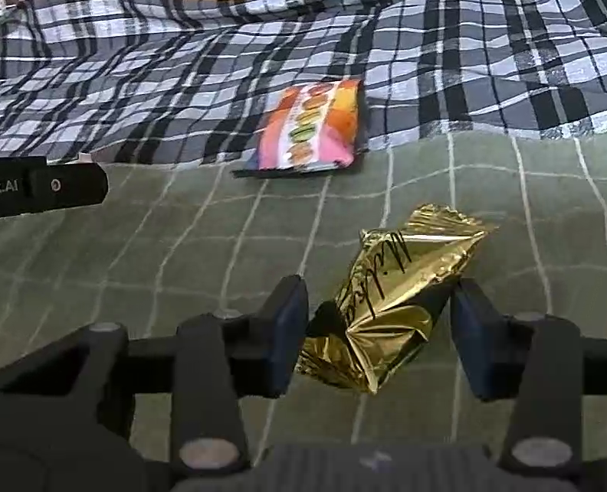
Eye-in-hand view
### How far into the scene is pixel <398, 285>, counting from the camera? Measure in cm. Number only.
14.2

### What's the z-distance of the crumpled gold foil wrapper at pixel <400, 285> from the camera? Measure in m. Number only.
0.142

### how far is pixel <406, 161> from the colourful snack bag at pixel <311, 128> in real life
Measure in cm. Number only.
4.7

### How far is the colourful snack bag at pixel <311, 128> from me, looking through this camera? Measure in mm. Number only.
261

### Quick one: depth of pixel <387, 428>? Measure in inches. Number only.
6.7

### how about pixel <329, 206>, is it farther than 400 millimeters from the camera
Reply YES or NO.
NO

